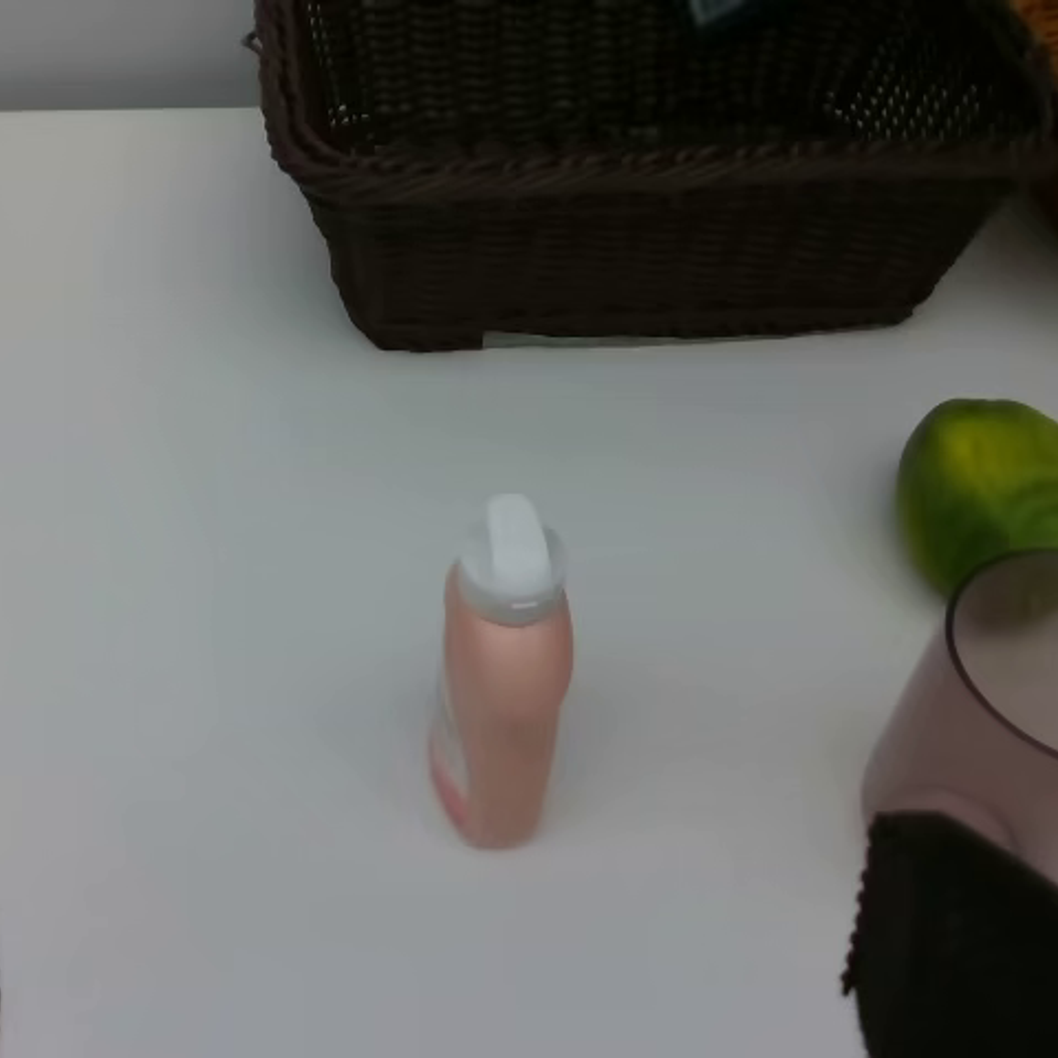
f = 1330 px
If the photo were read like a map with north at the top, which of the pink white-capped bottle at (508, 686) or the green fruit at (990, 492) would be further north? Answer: the green fruit
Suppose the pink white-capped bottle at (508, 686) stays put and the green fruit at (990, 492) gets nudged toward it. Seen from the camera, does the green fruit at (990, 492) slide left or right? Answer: left
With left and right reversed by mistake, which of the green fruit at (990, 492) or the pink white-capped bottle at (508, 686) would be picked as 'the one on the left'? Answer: the green fruit
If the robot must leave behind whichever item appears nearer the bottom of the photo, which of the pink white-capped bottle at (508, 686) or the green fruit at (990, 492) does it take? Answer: the green fruit
